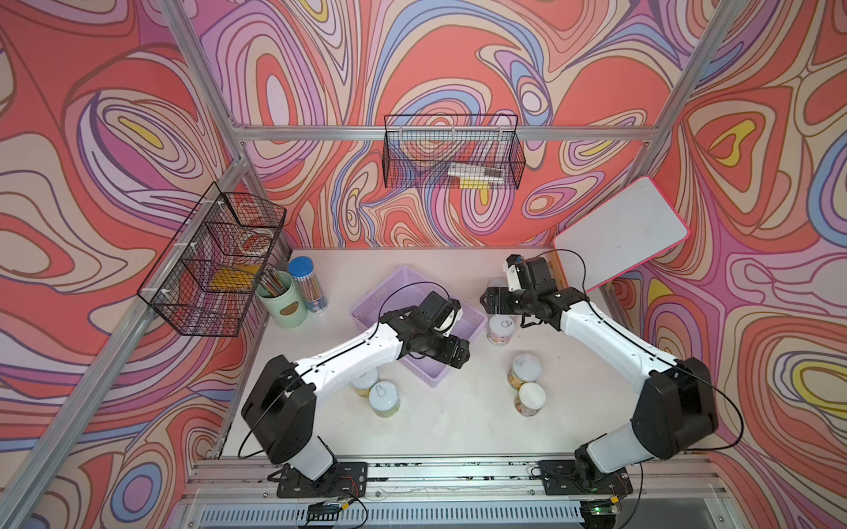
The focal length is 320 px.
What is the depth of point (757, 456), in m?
0.662
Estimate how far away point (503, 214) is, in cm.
116.1
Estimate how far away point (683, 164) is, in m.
0.841
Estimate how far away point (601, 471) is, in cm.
63.1
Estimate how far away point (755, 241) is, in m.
0.658
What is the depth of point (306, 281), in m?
0.922
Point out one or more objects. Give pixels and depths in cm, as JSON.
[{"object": "green pencil cup", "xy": [278, 292], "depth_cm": 93.9}, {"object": "blue lid pencil tube", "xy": [302, 269], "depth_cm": 90.6}]
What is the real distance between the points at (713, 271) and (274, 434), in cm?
95.5
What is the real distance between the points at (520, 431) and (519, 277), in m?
0.417
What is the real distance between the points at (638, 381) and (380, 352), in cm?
39.3
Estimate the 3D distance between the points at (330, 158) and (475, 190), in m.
0.474
